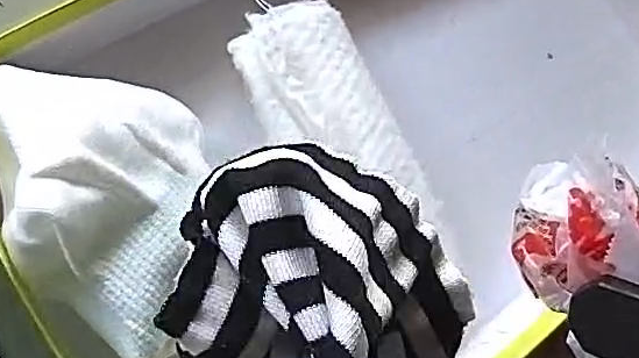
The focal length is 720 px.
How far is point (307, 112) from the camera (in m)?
0.205
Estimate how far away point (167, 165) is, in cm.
17.6
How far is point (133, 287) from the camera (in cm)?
16.4
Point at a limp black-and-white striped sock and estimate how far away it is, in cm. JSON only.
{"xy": [311, 252], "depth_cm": 11.3}
